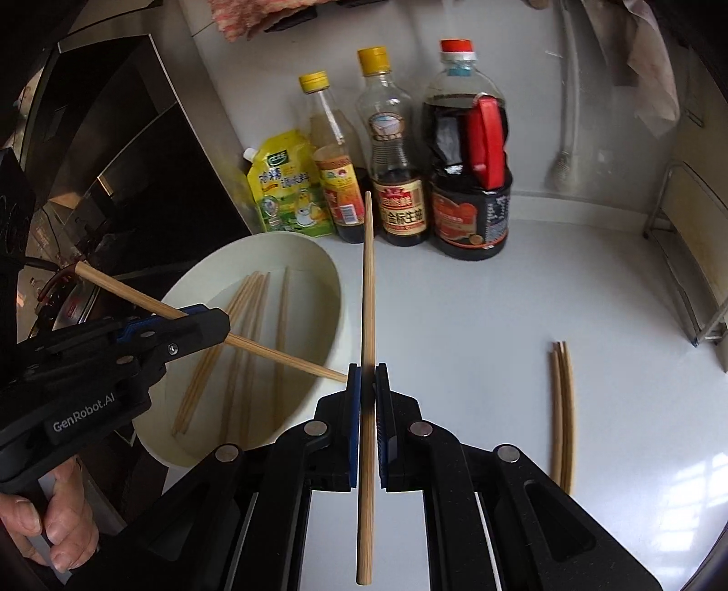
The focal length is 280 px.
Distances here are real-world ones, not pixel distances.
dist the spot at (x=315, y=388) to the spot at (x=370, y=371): 8 cm
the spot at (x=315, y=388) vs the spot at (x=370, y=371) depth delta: 6 cm
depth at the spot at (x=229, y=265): 36 cm
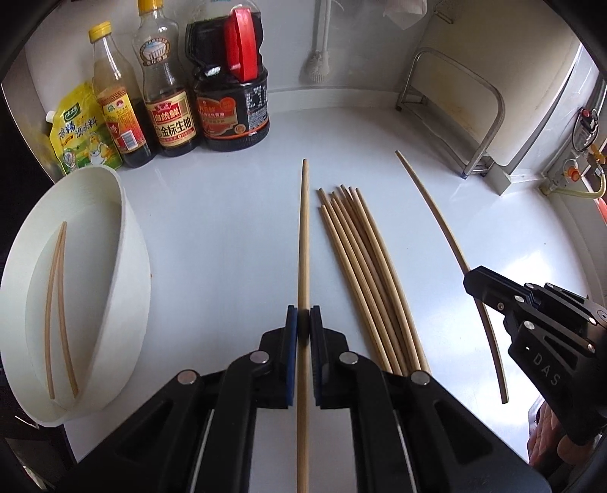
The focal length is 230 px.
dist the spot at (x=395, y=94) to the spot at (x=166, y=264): 50 cm
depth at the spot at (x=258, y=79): 22 cm
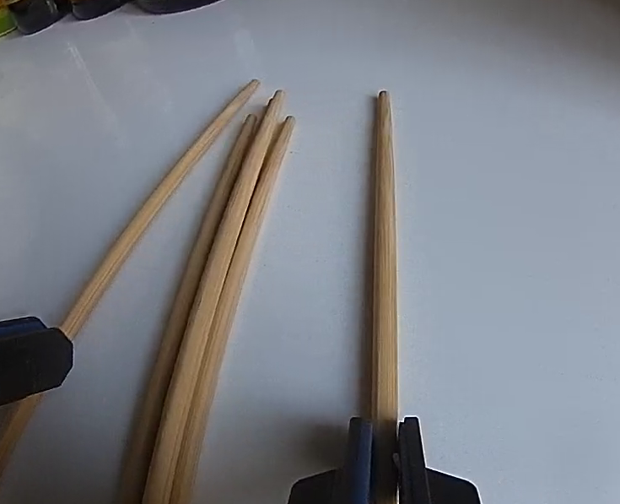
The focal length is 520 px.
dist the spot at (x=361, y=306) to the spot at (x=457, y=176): 6 cm
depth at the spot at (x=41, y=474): 14 cm
